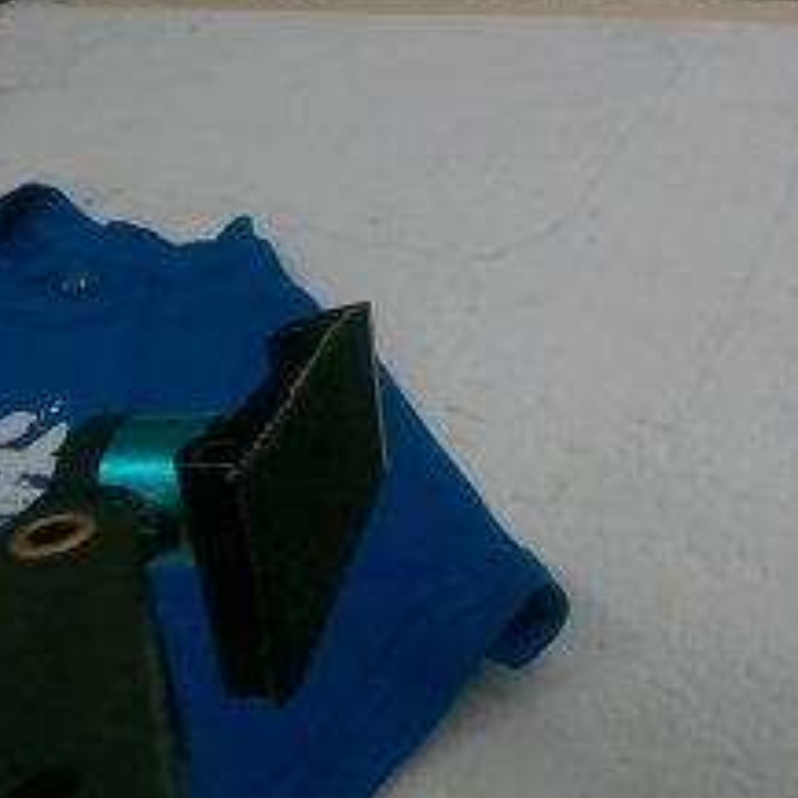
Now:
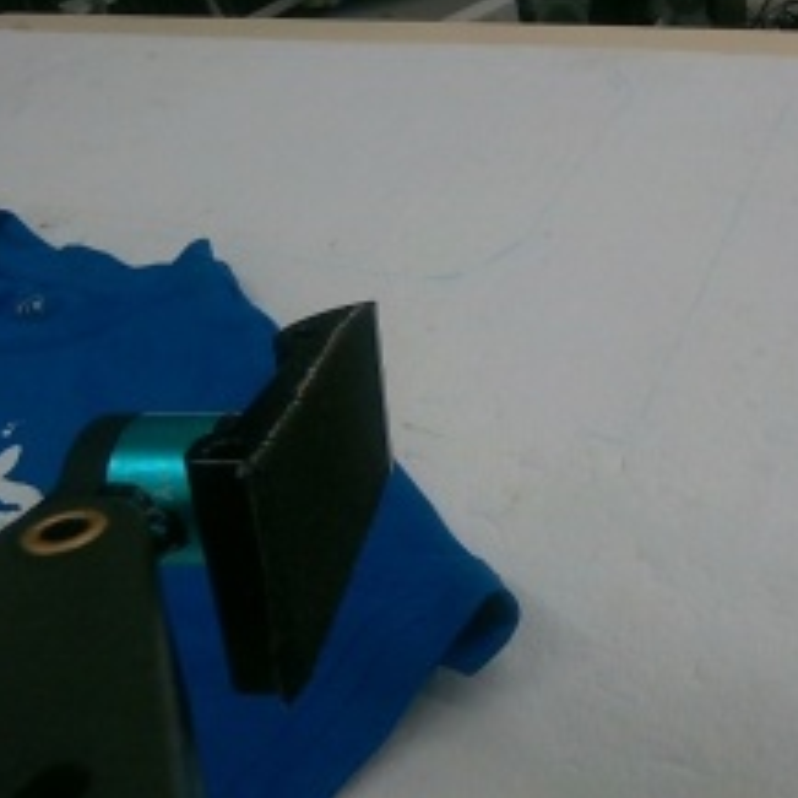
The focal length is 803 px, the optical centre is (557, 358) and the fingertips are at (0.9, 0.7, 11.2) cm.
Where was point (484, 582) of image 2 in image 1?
[531, 573]
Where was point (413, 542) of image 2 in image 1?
[459, 530]
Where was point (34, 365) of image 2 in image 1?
[81, 343]
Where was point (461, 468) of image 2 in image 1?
[506, 454]
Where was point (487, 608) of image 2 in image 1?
[535, 600]
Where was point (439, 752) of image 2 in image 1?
[485, 747]
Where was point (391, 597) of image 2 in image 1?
[437, 587]
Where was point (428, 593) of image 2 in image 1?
[474, 584]
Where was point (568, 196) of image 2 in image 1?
[612, 173]
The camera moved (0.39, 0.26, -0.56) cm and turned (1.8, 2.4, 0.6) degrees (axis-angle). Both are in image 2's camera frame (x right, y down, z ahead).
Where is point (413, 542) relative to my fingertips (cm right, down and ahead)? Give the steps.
Same point in image 1: (459, 530)
Lens distortion: small
Without the rotation = (459, 530) rotated by (-1.8, -2.4, -0.6) degrees = (426, 559)
Shift in y = 559 − 542 = 17 px
Pixels from centre = 559 − 358 = 201 px
Depth = (focal length × move down − pixels from centre × move ahead) / shift = (803 × 0.26 − 201 × (-0.56)) / 17 = (208.78 − (-112.56)) / 17 = 321.34 / 17 = 18.9 cm
Right of the camera = (x − centre x) × depth / focal length = (413 − 557) × 18.9 / 803 = -3.4 cm
Down from the camera = (y − centre y) × depth / focal length = (542 − 358) × 18.9 / 803 = 4.3 cm
From the fingertips = (right, down, depth) − fingertips = (-3.4, 4.3, 18.9) − (0.9, 0.7, 11.2) = (-4.3, 3.6, 7.7) cm
Would closing now pinch that exact spot? no
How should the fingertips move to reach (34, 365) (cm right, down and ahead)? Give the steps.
Same point in image 1: (81, 343)
Lens distortion: small
Without the rotation = (81, 343) rotated by (-1.8, -2.4, -0.6) degrees = (34, 373)
Shift in y = 373 − 365 = 8 px, too small to triangulate
Depth by eye ≈ 27.7 cm
Right of the camera ≈ -18.2 cm
Down from the camera ≈ 0.2 cm
From the fingertips = (right, down, depth) − fingertips = (-18.2, 0.2, 27.7) − (0.9, 0.7, 11.2) = (-19.1, -0.5, 16.5) cm
Would closing now pinch that exact spot? no
